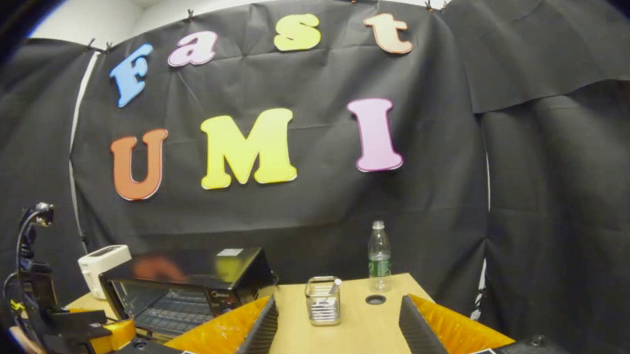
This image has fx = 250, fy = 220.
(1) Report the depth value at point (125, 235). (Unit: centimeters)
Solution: 81.3 cm
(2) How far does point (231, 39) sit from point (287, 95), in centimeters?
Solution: 47.8 cm
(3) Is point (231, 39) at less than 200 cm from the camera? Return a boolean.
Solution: true
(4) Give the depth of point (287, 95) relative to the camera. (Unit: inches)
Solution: 37.3 in
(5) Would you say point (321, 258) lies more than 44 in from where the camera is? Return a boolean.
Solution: false
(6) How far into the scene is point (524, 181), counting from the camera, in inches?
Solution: 23.6 in
